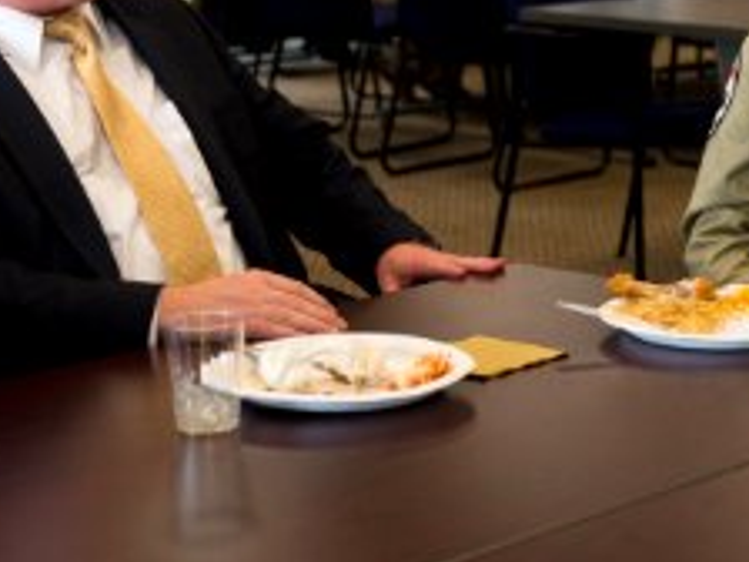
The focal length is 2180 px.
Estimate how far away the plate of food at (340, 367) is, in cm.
219.5
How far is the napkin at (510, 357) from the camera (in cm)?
232.0
